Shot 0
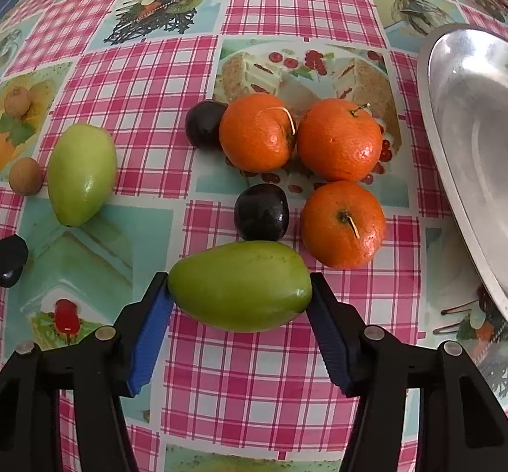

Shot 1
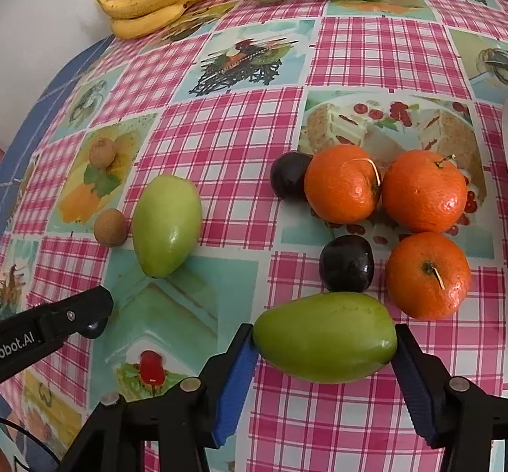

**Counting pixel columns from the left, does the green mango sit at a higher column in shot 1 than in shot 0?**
yes

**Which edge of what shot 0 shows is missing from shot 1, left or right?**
right

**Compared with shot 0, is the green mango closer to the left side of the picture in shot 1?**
no

